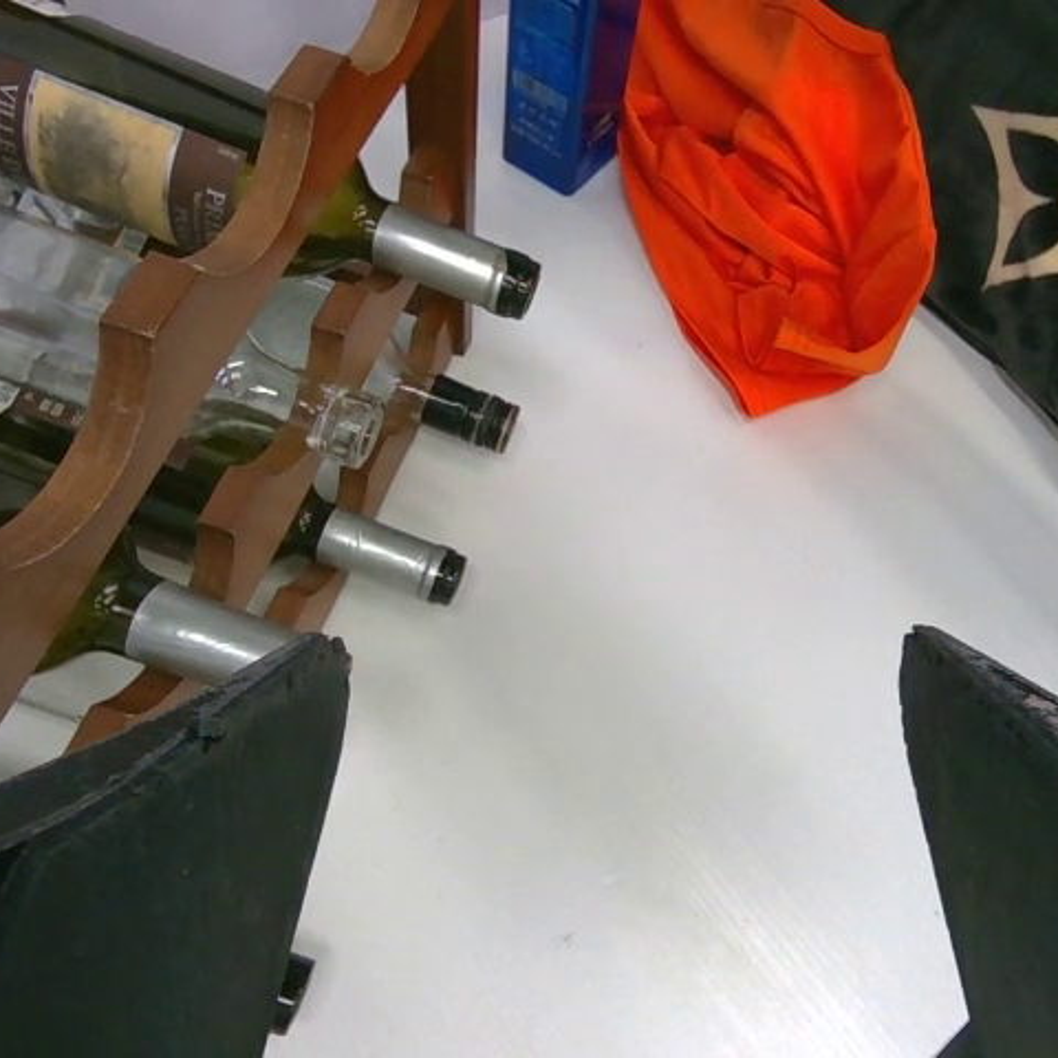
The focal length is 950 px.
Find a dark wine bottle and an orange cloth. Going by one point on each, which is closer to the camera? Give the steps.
Dark wine bottle: pixel (9, 413), depth ≈ 37.1 cm
Orange cloth: pixel (770, 142), depth ≈ 58.9 cm
Compare the depths: 37.1 < 58.9
Closer to the camera: dark wine bottle
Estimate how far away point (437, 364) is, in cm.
54.5
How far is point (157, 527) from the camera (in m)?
0.380
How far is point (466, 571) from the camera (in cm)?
47.5
